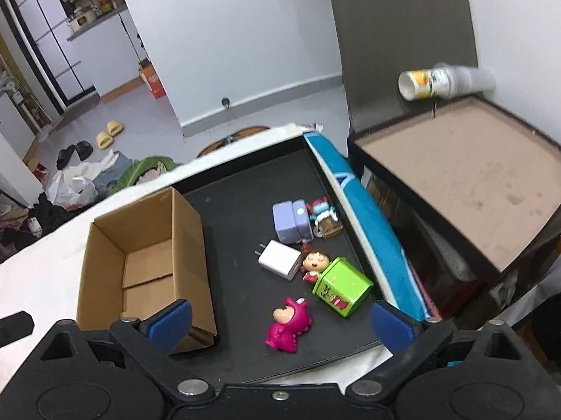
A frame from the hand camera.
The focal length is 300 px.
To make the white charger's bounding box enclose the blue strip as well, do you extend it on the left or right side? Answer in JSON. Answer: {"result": "right"}
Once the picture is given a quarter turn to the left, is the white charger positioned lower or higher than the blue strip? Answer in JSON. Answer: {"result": "lower"}
